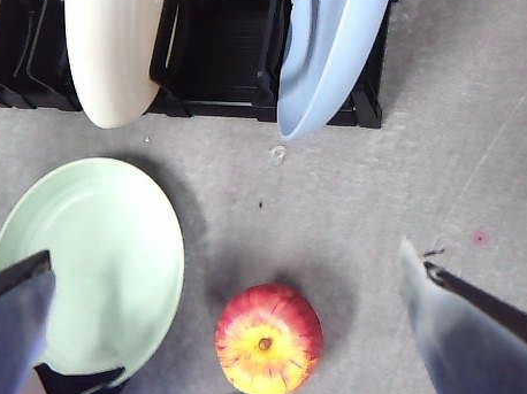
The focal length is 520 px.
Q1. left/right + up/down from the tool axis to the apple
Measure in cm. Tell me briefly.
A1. 2.5 centimetres to the right and 14.8 centimetres down.

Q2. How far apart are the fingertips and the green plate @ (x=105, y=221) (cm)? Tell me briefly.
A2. 35.5 centimetres in a straight line.

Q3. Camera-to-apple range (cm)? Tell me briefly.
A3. I'd estimate 32.7 centimetres.

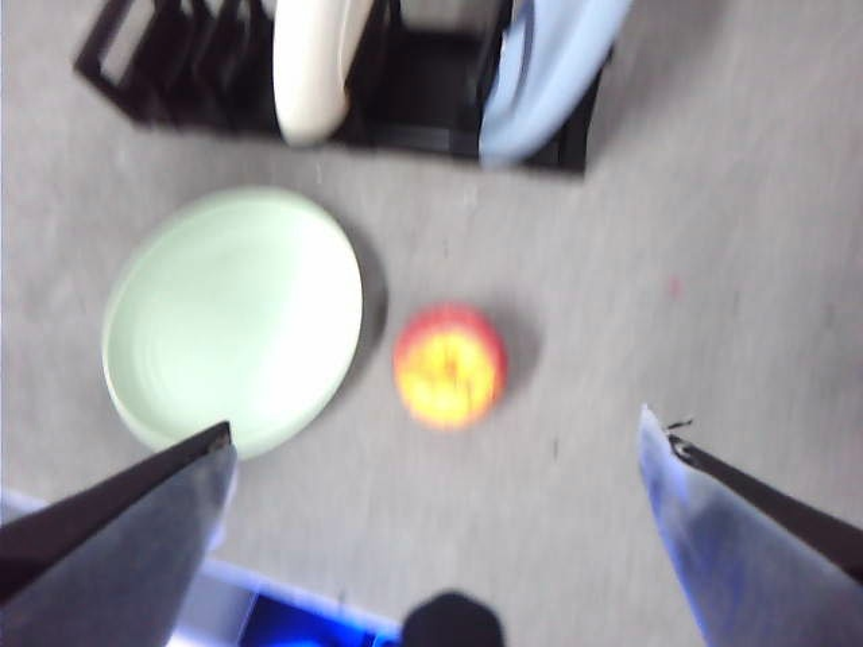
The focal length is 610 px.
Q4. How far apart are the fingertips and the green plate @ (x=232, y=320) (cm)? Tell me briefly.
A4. 36.4 centimetres in a straight line.

